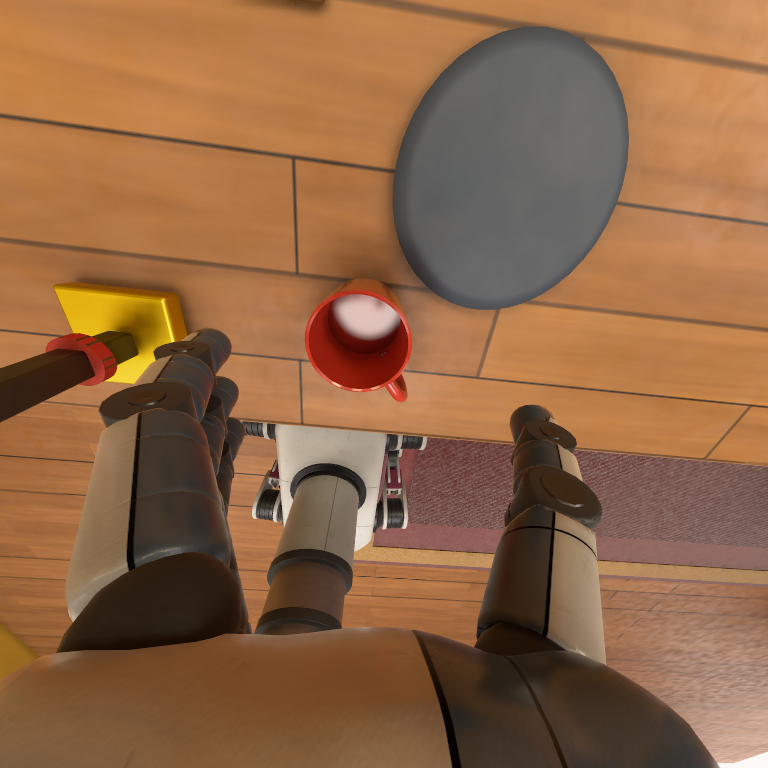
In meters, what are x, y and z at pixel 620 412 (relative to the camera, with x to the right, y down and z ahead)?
(0.295, 0.036, 0.345)

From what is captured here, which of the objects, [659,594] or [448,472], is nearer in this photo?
[448,472]

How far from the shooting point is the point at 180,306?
0.914 ft

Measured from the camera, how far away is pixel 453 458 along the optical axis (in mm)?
1358

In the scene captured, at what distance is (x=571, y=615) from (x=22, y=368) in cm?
32.8

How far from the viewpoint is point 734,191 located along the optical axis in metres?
0.238

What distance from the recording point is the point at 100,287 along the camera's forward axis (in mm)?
259

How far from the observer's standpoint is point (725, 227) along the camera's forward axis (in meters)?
0.251

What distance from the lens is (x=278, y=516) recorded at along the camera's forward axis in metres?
0.863

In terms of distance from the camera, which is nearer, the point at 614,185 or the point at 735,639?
the point at 614,185

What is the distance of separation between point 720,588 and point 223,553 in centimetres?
350.6

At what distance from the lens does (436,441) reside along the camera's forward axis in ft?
4.288

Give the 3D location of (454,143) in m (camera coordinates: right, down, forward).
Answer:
(0.052, -0.179, 0.206)

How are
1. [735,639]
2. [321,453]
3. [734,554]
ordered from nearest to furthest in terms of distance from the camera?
1. [321,453]
2. [734,554]
3. [735,639]

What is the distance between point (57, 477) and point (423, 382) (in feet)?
7.099

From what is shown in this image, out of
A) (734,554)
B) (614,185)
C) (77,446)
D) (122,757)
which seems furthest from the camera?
(734,554)

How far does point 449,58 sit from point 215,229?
22.6 cm

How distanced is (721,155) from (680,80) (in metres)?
0.071

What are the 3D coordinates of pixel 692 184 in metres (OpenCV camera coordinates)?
(0.262, -0.169, 0.235)

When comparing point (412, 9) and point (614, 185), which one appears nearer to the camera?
point (412, 9)

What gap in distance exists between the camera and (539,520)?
7.4 centimetres

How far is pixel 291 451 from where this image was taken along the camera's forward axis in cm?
66.3

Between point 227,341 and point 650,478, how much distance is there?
201.4cm
